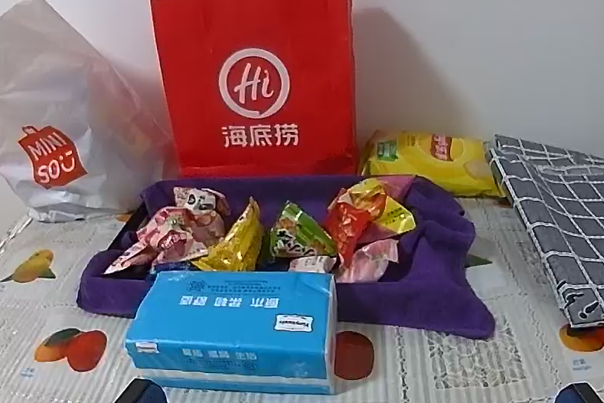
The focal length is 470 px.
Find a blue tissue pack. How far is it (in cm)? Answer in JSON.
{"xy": [200, 330], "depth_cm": 32.1}
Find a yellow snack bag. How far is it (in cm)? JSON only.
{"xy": [455, 164], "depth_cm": 58.2}
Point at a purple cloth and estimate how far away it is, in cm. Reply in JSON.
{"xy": [421, 292], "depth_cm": 39.2}
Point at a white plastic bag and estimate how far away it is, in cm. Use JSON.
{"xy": [68, 132], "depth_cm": 48.0}
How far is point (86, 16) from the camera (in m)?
0.545
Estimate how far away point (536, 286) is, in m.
0.443
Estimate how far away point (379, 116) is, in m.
0.651
